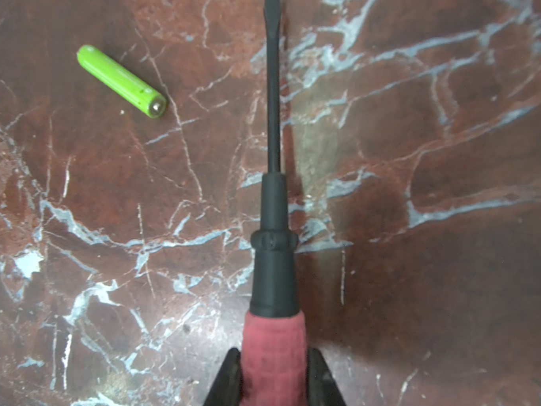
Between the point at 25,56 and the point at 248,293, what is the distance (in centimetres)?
16.1

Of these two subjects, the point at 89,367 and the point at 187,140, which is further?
the point at 89,367

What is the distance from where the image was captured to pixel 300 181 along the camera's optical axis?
0.108 metres

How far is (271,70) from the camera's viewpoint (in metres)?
0.101

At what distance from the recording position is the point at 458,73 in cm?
9.2

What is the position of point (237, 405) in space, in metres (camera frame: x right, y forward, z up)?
(-0.009, 0.075, -0.054)

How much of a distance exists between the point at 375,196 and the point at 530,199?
0.048m

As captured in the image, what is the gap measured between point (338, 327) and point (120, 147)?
0.125 metres

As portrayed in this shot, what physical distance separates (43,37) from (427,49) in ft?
0.576

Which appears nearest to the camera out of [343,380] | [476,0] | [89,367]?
[476,0]

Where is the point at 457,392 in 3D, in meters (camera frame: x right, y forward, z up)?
(0.070, 0.099, -0.066)

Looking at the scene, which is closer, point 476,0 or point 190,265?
point 476,0

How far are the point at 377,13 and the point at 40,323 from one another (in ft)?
0.719

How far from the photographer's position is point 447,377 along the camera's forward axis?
0.099 m

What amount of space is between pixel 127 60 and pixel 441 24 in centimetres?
12.8

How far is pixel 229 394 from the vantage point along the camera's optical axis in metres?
0.071

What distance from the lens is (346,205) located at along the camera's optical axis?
4.10 inches

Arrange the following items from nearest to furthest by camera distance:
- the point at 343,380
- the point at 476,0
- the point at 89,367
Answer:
the point at 476,0, the point at 343,380, the point at 89,367

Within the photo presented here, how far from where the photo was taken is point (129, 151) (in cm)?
12.8

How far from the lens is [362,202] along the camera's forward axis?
0.103 meters

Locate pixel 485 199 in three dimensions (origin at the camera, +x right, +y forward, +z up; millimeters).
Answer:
(74, 92, 1)

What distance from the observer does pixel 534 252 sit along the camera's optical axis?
90 millimetres

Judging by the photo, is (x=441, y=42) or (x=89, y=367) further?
(x=89, y=367)
